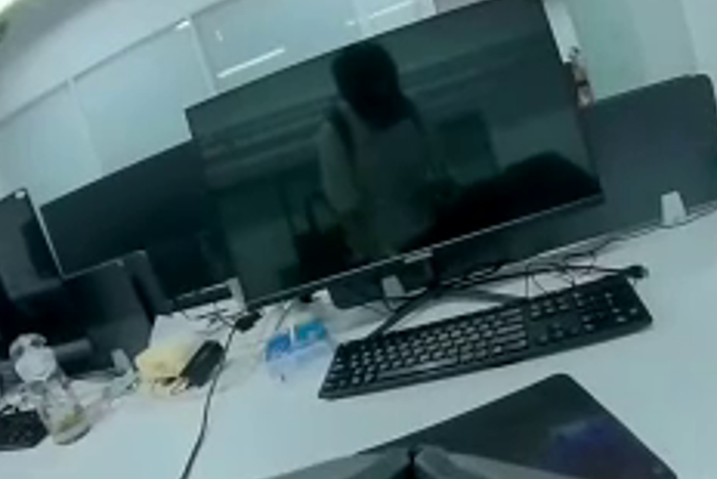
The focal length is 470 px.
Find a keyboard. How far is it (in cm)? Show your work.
Pixel: (486, 335)
Opposite edges: (322, 380), (640, 299)
Size in the image = √((640 - 322)² + (380 - 299)²) = 328 px
True size ≈ 43.4 cm
Depth = focal length · true size / size in the image = 470 · 43.4 / 328 = 62.2 cm
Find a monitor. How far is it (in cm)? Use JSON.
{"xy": [394, 149], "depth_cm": 71.1}
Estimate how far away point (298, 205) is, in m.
0.733
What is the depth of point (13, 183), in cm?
327.8
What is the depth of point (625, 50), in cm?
231.8
